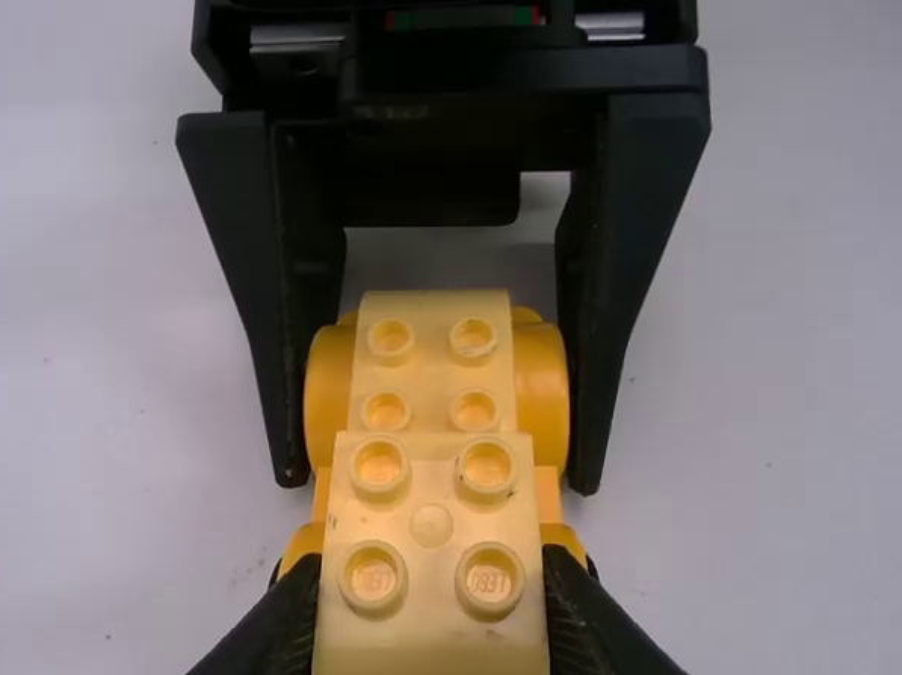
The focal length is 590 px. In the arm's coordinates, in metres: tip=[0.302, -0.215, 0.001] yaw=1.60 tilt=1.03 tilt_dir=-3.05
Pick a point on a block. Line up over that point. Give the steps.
Block: pixel (431, 671)
Spot straight below the gripper: (434, 582)
Error right in the image ≈ 0.001 m
Error up in the image ≈ -0.014 m
Image right, in the arm's axes = (cos(yaw), sin(yaw)) = (cos(1.60), sin(1.60)) = (-0.029, 1.000)
Image up, in the arm's axes = (-sin(yaw), cos(yaw)) = (-1.000, -0.029)
Move = error right × image right + error up × image up = 0.001 × (-0.029, 1.000) + (-0.014) × (-1.000, -0.029) = (0.014, 0.001) m
Goal = tip + move = (0.302, -0.215) + (0.014, 0.001) = (0.316, -0.214) m
Length of the move = √(0.014² + 0.001²) = 0.014 m
Already lined up (within 0.02 m)? 0.014 < 0.02, so yes
